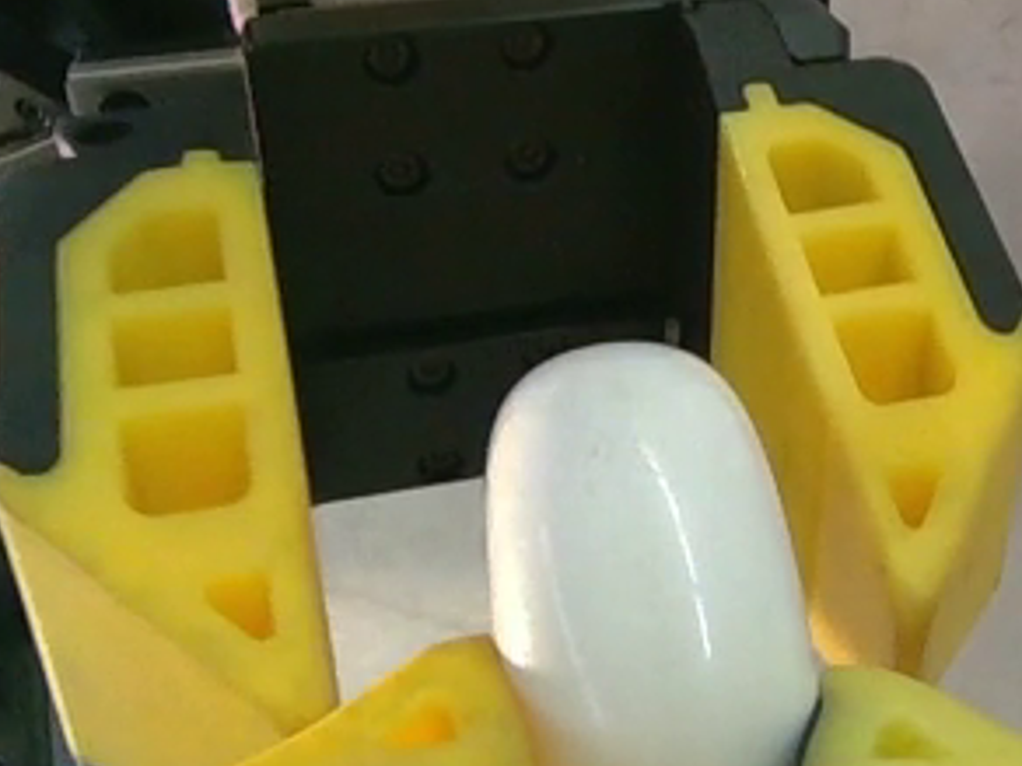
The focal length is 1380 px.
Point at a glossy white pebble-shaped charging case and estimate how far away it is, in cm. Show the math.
Pixel: (645, 610)
Opposite edges: (530, 717), (824, 667)
Apparent span = √((824 - 530)² + (717 - 667)²) = 298 px
Physical span ≈ 1.8 cm
Distance = focal length · physical span / apparent span = 1380 · 1.8 / 298 = 8.3 cm
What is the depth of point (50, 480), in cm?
11.5
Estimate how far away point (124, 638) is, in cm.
11.2
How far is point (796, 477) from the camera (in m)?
0.138
